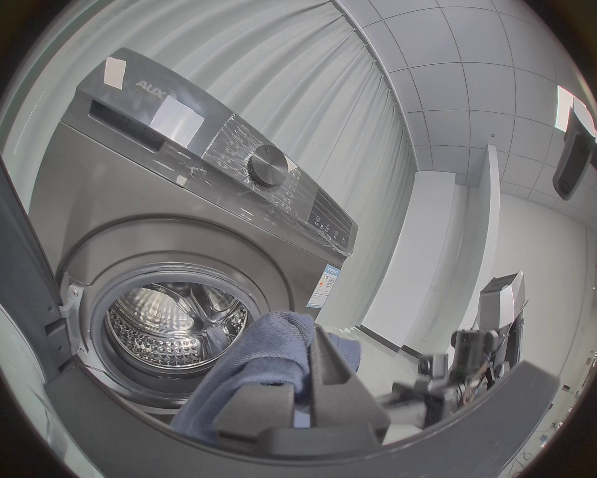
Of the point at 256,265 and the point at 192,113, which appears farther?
the point at 256,265

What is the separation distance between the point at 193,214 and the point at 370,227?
1613 mm

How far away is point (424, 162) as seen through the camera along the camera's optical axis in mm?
2126

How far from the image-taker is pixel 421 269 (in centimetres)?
190.6

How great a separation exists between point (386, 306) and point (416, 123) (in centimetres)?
256.5

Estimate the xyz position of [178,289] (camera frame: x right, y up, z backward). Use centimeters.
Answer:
(-37.8, -16.1, -42.2)

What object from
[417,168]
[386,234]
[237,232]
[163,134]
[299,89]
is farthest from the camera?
[417,168]

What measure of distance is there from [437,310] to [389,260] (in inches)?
39.49

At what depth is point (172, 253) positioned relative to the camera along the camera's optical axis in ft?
0.58

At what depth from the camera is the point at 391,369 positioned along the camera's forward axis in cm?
119.3

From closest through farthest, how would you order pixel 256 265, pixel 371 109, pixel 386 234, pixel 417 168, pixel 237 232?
pixel 237 232 < pixel 256 265 < pixel 371 109 < pixel 386 234 < pixel 417 168

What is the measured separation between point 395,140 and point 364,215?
114.2 cm

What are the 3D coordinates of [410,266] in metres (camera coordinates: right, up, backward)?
(1.613, -0.401, -2.008)

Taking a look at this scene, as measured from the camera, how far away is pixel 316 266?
1.106ft

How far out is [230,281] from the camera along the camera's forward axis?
23.2 centimetres

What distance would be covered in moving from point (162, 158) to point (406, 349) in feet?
9.32

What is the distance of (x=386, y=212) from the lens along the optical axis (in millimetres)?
1726

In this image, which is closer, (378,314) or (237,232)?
(237,232)

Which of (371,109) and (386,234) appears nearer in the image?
(371,109)

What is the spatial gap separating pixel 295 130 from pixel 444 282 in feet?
8.34

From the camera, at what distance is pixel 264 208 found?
0.23 meters

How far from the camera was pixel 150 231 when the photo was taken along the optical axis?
15.3 cm

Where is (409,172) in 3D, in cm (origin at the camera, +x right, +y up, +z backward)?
(172.7, 101.8, -210.0)
